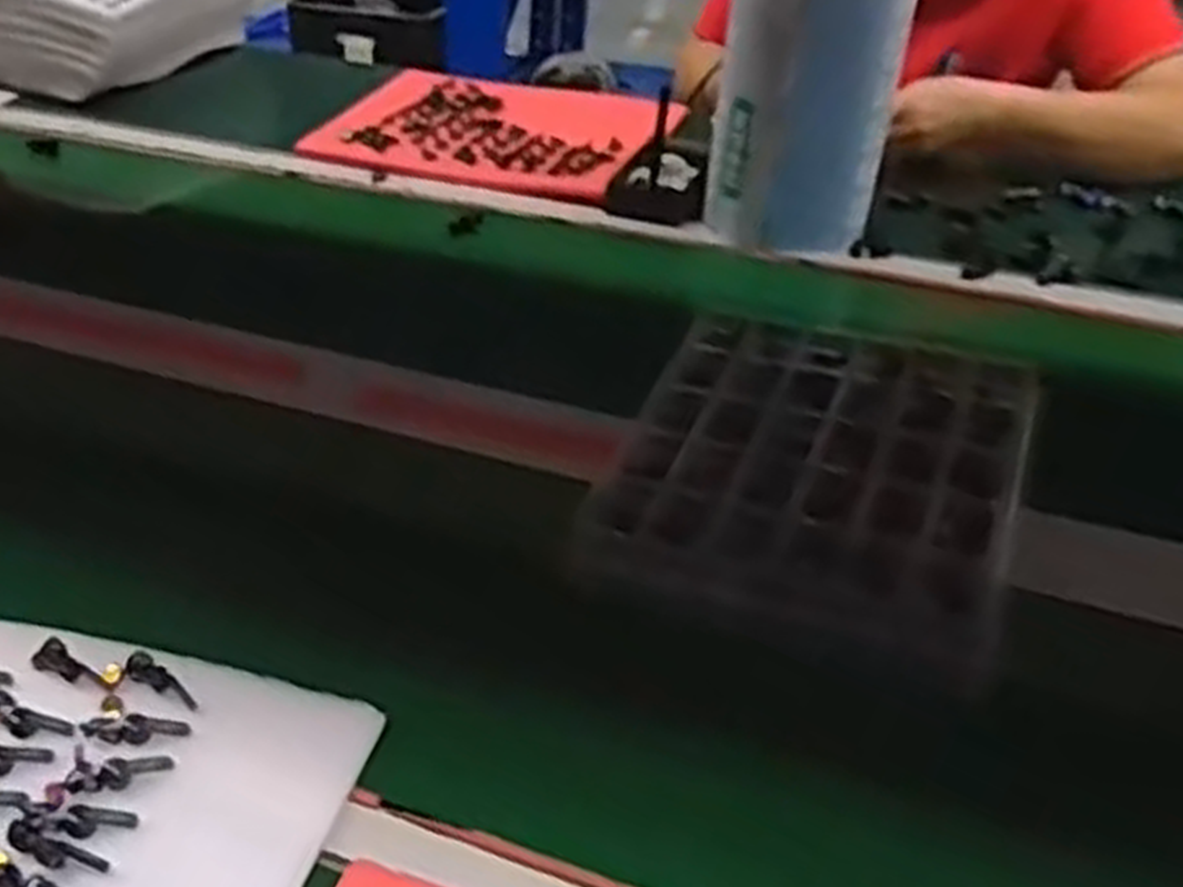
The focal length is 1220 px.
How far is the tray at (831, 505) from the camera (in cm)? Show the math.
Edge pixels: (590, 490), (1010, 595)
Physical size ≈ 27.9 cm
Size in the image = √((1010 − 590)² + (595 − 490)²) = 433 px
Depth = focal length × physical size / size in the image = 1220 × 27.9 / 433 = 78.6 cm
